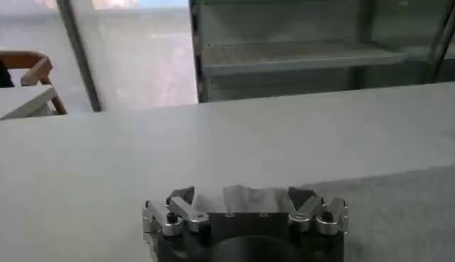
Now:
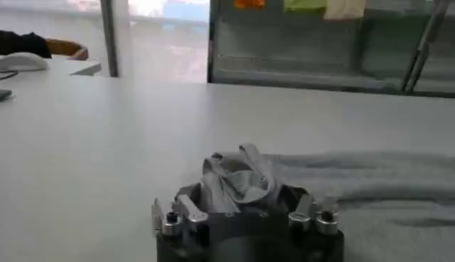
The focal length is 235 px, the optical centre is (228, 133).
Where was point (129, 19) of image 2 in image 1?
[95, 14]
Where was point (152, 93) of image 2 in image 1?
[120, 141]
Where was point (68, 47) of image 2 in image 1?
[26, 60]
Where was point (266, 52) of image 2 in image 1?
[260, 34]
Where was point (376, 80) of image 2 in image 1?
[394, 53]
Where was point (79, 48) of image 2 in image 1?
[40, 58]
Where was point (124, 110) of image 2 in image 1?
[67, 202]
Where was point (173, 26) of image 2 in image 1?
[147, 16]
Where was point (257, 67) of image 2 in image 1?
[254, 55]
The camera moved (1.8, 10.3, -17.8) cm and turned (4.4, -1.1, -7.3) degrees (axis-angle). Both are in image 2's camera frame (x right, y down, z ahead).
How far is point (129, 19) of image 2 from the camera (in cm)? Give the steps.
In image 1: (95, 14)
Lens distortion: small
Without the rotation = (95, 14) rotated by (-4.4, 1.1, 7.3) degrees = (120, 22)
Disparity in x = 120 - 129 = -9 px, too small to triangulate
Depth: about 156.4 cm
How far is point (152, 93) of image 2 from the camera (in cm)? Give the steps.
In image 1: (120, 141)
Lens distortion: small
Without the rotation = (120, 141) rotated by (-4.4, 1.1, 7.3) degrees = (124, 145)
Disparity in y = 145 - 93 = 52 px
Pixels from centre = 145 - 133 = 12 px
Depth = (focal length * move down - pixels from centre * move ahead) / disparity = (235 * 10.3 - 12 * (-17.8)) / 52 = (2420.5 - (-213.6)) / 52 = 2634.1 / 52 = 50.7 cm
